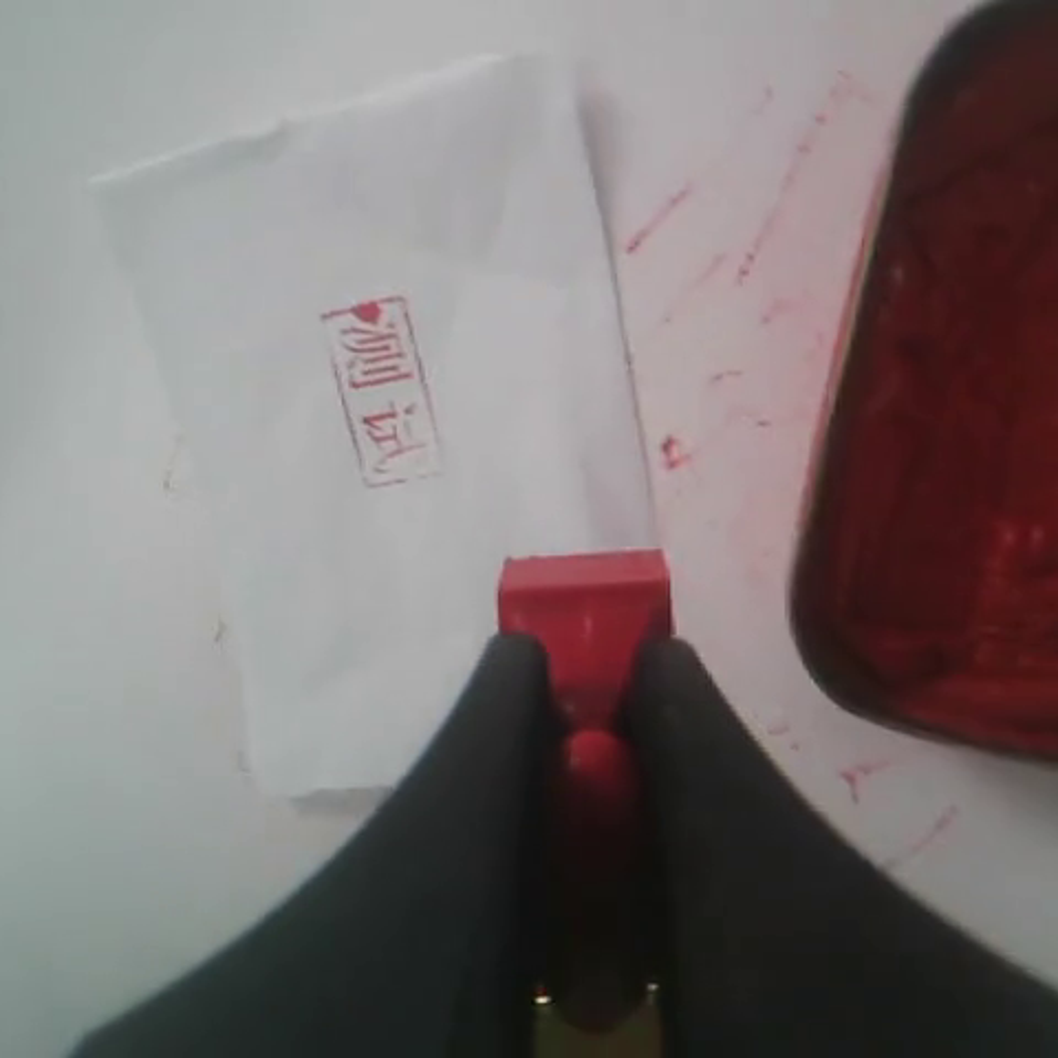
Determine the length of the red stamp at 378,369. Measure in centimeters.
Best guess, 3.9 centimeters.

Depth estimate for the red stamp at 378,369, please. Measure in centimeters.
23.1 centimeters.

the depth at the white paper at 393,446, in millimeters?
Its depth is about 234 millimeters.

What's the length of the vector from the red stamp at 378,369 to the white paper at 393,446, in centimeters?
1.7 centimeters or so.

